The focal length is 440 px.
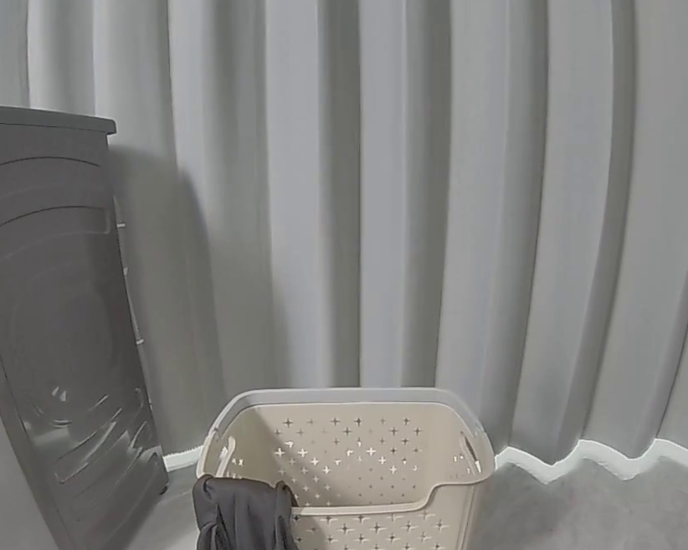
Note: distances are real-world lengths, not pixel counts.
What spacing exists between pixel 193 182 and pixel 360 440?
0.656 metres

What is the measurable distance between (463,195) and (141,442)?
0.890m

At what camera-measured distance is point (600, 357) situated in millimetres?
990

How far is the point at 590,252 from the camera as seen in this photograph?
87.3 centimetres

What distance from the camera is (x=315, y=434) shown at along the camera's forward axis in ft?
2.326

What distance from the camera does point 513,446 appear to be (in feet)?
3.422

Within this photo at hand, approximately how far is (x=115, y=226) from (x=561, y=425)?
1.103m

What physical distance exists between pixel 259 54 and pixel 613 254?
90.6 centimetres

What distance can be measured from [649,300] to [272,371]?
945 millimetres

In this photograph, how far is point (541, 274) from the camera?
954 mm

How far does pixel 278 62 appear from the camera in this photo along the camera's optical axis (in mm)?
925

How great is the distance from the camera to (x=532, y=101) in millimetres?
862

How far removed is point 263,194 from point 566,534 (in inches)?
39.63

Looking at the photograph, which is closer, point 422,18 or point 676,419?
point 422,18

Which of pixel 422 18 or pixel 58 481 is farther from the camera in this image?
pixel 422 18

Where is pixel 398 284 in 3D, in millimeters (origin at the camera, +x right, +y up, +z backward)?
(118, -18, -938)

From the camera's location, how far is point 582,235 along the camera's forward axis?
880 mm

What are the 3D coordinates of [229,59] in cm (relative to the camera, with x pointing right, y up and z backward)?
(-23.9, 46.4, -89.4)

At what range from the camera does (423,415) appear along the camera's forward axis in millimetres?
696

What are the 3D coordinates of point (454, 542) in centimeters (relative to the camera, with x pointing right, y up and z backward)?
(14.5, -34.0, -48.0)

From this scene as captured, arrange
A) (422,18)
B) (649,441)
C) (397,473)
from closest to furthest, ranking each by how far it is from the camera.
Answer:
(397,473) < (422,18) < (649,441)

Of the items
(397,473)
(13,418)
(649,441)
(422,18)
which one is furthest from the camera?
(649,441)

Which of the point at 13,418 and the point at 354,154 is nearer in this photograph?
the point at 13,418
